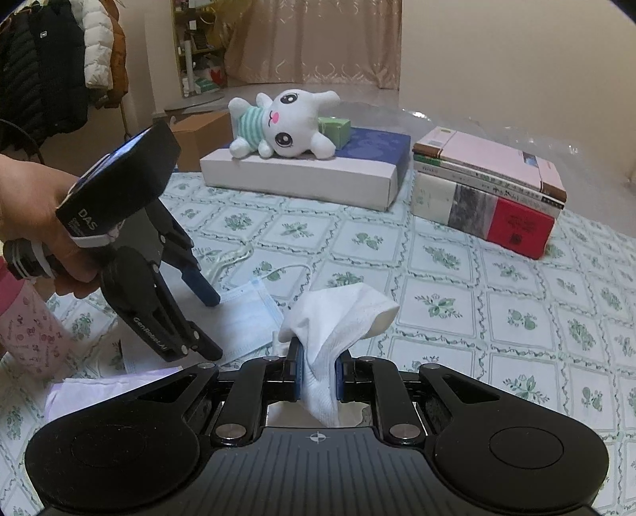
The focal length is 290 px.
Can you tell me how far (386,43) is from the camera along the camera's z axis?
55.08 inches

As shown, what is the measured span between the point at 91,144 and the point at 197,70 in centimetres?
95.1

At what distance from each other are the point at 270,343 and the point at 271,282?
0.282 ft

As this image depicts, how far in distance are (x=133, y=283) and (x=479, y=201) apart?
0.420 meters

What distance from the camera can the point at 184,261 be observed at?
264 mm

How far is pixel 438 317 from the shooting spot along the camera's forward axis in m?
0.289

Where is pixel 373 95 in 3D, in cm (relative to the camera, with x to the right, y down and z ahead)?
(30.2, -95.7, 135.4)

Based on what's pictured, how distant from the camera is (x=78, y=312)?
31.1 centimetres

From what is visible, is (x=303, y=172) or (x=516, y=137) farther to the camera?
(x=516, y=137)

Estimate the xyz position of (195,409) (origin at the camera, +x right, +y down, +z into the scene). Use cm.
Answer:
(-3.1, 3.5, 6.6)

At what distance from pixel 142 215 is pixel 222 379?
181mm

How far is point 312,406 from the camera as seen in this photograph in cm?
10.3

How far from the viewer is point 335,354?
0.360ft

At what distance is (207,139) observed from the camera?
1.939 feet

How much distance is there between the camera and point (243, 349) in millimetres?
274

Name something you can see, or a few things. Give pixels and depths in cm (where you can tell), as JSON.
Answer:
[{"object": "white plush bunny", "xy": [284, 125], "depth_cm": 43.0}, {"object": "pink patterned bottle", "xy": [24, 329]}, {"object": "white sock", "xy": [338, 317], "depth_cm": 12.1}, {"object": "cardboard box", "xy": [198, 134], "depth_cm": 55.5}, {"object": "lilac packet", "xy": [103, 385], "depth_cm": 23.2}, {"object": "mask", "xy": [242, 317], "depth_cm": 30.3}]

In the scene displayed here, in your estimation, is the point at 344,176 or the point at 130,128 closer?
the point at 344,176

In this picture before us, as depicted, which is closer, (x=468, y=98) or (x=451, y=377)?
(x=451, y=377)
